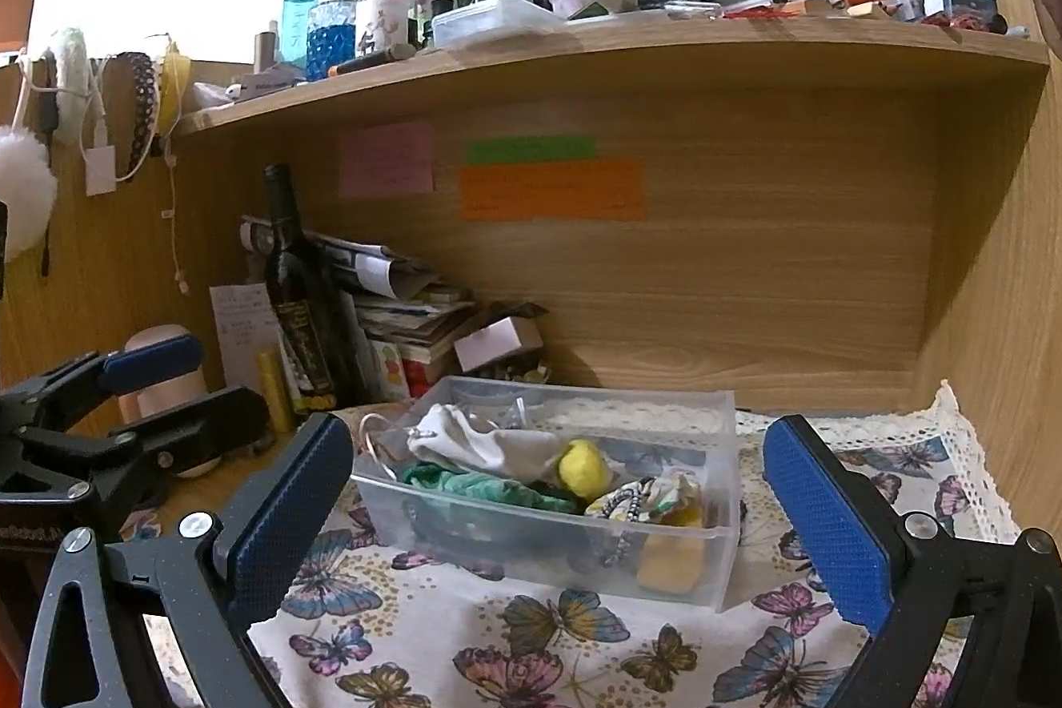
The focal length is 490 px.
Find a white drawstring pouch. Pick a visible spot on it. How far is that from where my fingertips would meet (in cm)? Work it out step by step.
Where the fingertips would meet: at (560, 419), depth ≈ 12.9 cm
White drawstring pouch: at (482, 444), depth ≈ 33.7 cm
Forward = object depth - fingertip depth = 33.7 - 12.9 = 20.8 cm
Right of the fingertips ≈ -5.4 cm
Down from the fingertips ≈ 7.8 cm
Straight-line distance = √(forward² + right² + down²) = √(20.8² + (-5.4)² + 7.8²) = 22.9 cm
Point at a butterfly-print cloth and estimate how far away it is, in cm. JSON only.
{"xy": [570, 674], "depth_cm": 21.3}
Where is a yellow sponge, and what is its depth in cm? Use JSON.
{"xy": [670, 566], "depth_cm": 24.7}
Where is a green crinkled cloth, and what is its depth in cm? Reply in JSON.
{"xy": [482, 486], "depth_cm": 28.3}
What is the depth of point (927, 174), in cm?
39.0
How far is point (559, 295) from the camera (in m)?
0.55
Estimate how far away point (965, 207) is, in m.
0.32
